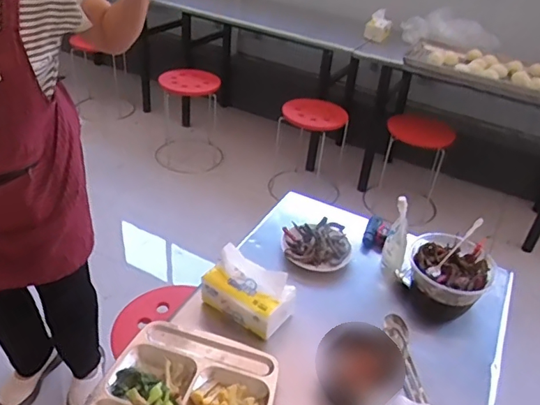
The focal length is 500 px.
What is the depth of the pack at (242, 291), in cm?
89.5
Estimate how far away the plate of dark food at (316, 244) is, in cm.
106.8
